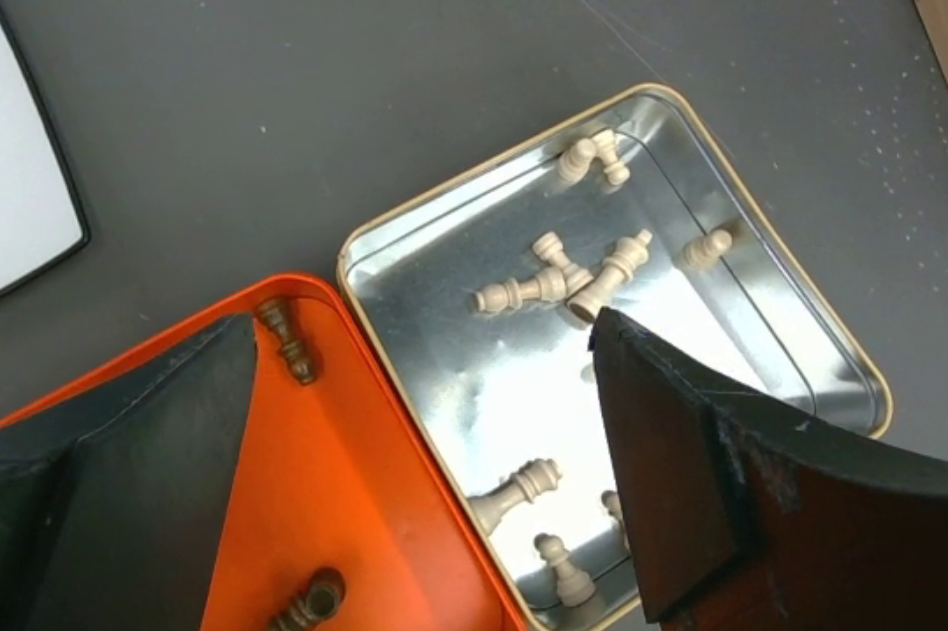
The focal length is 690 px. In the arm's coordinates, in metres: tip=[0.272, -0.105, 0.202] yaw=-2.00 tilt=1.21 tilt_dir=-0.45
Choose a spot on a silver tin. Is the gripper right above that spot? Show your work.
Silver tin: pixel (727, 327)
Spot straight below the gripper: (402, 400)
Gap right in the image: about 0.164 m
Gap up in the image: about 0.043 m
Image right, in the arm's axes = (cos(yaw), sin(yaw)) = (cos(-2.00), sin(-2.00)) = (-0.416, -0.909)
Image up, in the arm's axes = (-sin(yaw), cos(yaw)) = (0.909, -0.416)
Move = gap right * image right + gap up * image up = 0.164 * (-0.416, -0.909) + 0.043 * (0.909, -0.416) = (-0.029, -0.167) m
Goal = tip + move = (0.272, -0.105) + (-0.029, -0.167) = (0.243, -0.272) m
Length of the move = sqrt((-0.029)^2 + (-0.167)^2) = 0.169 m
Lined up (within 0.02 m)? 0.169 >= 0.02, so no
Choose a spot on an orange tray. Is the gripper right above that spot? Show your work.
Orange tray: pixel (373, 522)
Spot straight below the gripper: (402, 400)
Gap right in the image: about -0.011 m
Gap up in the image: about -0.048 m
Image right, in the arm's axes = (cos(yaw), sin(yaw)) = (cos(-2.00), sin(-2.00)) = (-0.416, -0.909)
Image up, in the arm's axes = (-sin(yaw), cos(yaw)) = (0.909, -0.416)
Move = gap right * image right + gap up * image up = -0.011 * (-0.416, -0.909) + (-0.048) * (0.909, -0.416) = (-0.039, 0.030) m
Goal = tip + move = (0.272, -0.105) + (-0.039, 0.030) = (0.233, -0.075) m
Length of the move = sqrt((-0.039)^2 + 0.030^2) = 0.049 m
Lined up (within 0.02 m)? 0.049 >= 0.02, so no
